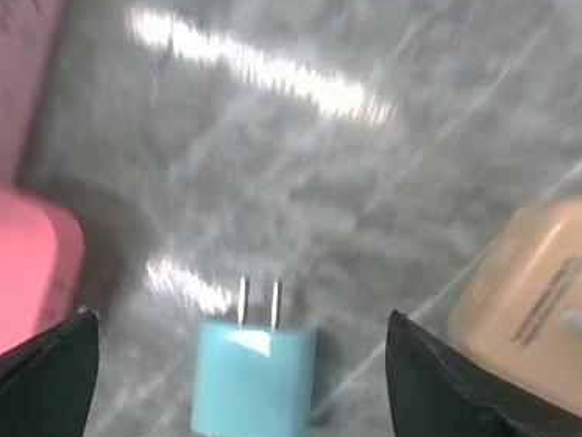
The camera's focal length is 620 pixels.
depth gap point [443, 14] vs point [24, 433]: 12 centimeters
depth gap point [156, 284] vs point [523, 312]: 9 centimeters
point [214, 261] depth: 24 centimeters
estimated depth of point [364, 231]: 23 centimeters
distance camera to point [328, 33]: 24 centimeters
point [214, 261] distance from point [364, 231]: 6 centimeters
